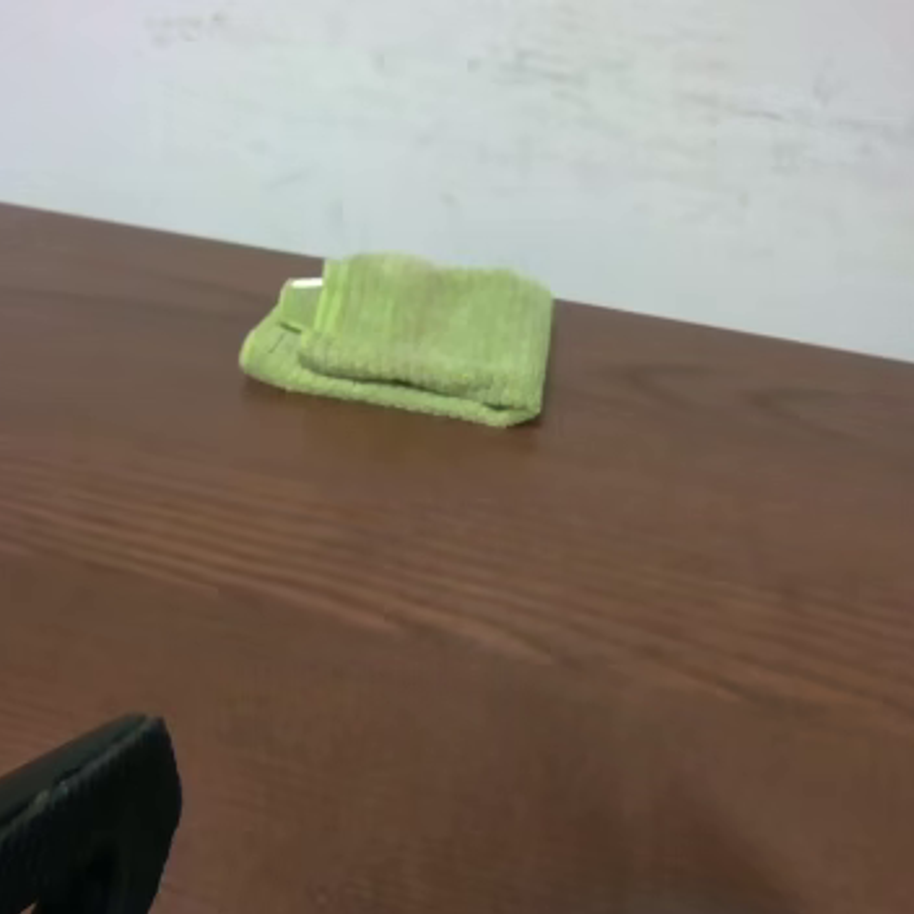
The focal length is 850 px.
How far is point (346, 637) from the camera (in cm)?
32.5
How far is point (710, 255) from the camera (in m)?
0.605
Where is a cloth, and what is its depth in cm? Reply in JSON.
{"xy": [414, 336], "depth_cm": 48.0}
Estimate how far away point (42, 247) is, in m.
0.593
